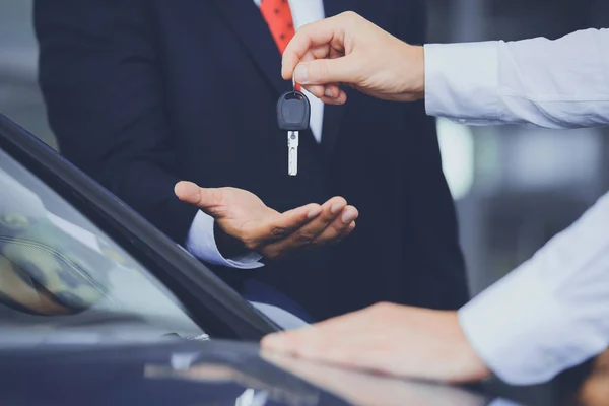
- the car key at pixel column 293, row 124 physical width: 3 cm
- length of the car key at pixel column 293, row 124: 8 cm
- measured depth of the car key at pixel column 293, row 124: 119 cm
